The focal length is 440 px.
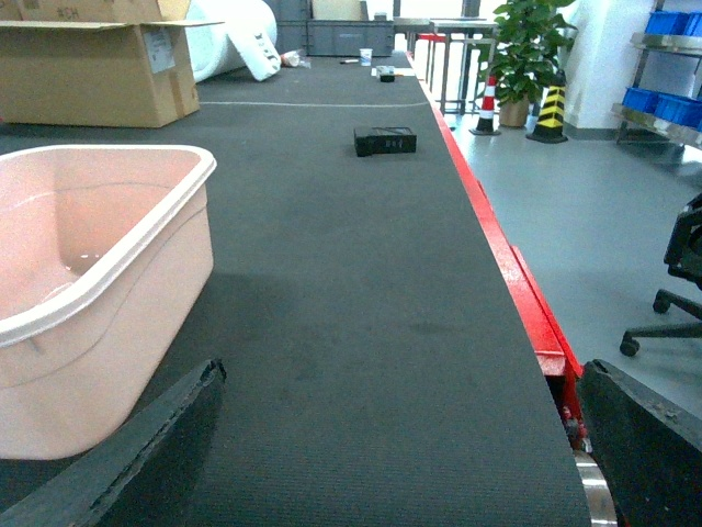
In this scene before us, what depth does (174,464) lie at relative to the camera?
81mm

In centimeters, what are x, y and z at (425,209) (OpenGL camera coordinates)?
(10.7, 10.6, -71.6)

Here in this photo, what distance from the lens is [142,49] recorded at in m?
1.074

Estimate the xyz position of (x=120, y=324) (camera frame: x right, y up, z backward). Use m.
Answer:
(-0.170, -0.036, -0.310)

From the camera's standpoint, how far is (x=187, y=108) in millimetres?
1310

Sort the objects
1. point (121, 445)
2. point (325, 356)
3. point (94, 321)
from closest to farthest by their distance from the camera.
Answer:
point (121, 445)
point (94, 321)
point (325, 356)

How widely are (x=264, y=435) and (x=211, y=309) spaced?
181mm

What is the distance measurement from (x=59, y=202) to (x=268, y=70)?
161.6 centimetres

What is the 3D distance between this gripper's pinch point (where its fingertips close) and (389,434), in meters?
0.261

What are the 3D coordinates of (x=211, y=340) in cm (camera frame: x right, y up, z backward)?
(-14.5, -6.5, -42.8)

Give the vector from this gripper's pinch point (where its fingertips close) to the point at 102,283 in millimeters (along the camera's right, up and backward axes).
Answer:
(-165, 17, -163)

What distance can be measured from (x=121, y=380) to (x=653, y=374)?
1.762 meters

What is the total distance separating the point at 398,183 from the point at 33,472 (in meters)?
0.669

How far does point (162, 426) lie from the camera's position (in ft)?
0.255

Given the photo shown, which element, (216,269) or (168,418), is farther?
(216,269)

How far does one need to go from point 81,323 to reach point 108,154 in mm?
291

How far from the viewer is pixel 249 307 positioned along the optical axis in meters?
0.476

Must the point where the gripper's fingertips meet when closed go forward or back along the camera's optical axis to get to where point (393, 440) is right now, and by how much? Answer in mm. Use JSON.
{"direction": "forward", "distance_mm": 234}

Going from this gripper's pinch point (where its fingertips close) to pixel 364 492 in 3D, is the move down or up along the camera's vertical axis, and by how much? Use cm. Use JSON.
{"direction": "down", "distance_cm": 12.9}

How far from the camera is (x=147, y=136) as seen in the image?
1.099 metres

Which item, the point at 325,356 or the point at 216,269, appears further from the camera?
the point at 216,269

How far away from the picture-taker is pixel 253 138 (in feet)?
3.562

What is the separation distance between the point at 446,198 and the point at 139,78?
86.9 cm

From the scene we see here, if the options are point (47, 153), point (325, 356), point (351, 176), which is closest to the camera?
point (325, 356)

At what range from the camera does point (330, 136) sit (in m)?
1.109

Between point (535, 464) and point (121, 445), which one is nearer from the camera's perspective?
point (121, 445)

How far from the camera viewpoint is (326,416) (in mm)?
354
